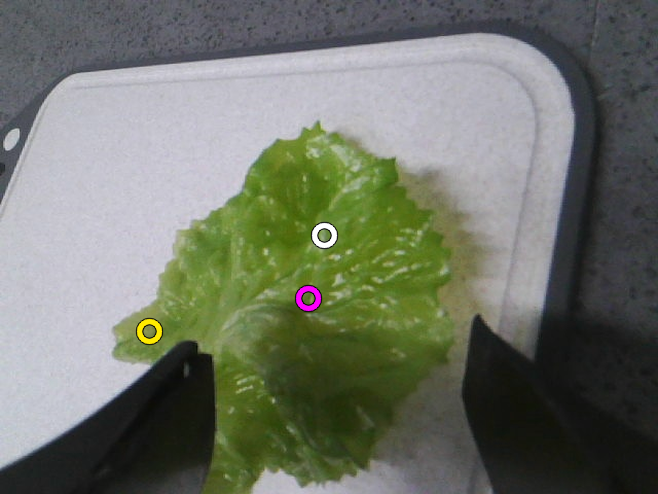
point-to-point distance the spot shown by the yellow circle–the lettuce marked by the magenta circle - 3.0 in
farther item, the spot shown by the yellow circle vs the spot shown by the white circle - The spot shown by the yellow circle
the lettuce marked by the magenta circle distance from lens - 5.7 in
